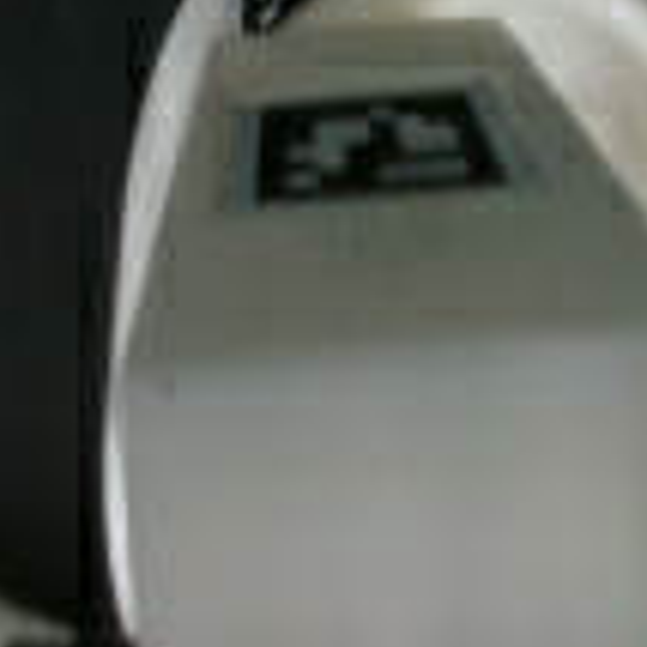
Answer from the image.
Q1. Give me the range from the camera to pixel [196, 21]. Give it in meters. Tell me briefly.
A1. The z-distance from the camera to pixel [196, 21] is 0.141 m.

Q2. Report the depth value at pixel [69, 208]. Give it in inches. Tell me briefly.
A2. Pixel [69, 208] has a depth from the camera of 6.1 in.

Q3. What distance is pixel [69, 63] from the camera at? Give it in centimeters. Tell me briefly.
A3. The camera sees pixel [69, 63] at a depth of 14.8 cm.

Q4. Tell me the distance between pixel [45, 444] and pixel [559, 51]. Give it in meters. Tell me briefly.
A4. Between pixel [45, 444] and pixel [559, 51], the distance is 0.096 m.

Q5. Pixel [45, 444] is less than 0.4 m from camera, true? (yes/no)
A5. yes

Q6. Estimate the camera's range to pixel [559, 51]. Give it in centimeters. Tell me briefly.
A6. Along the camera's viewing axis, pixel [559, 51] is 13.5 cm out.

